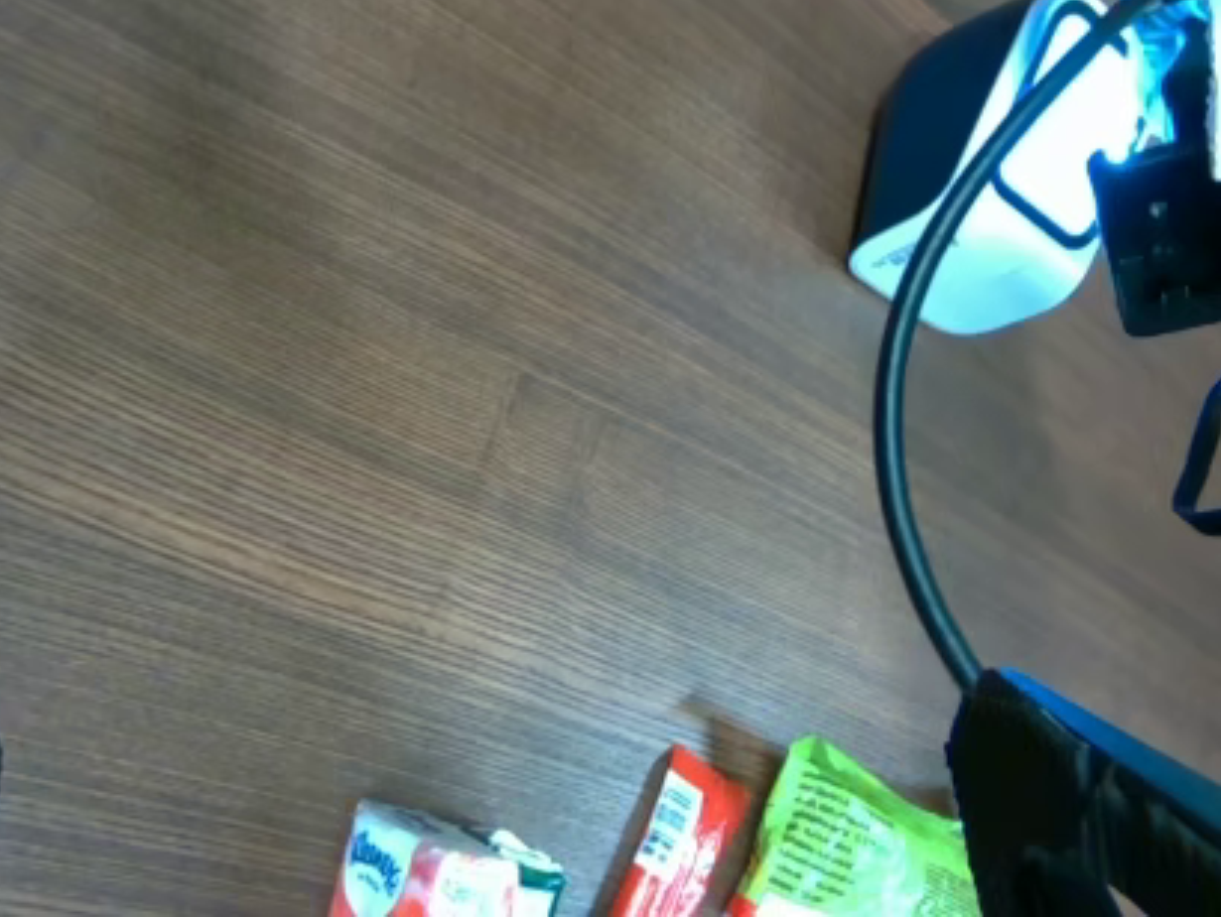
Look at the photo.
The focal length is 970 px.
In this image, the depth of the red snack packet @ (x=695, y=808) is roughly 33.7 cm.
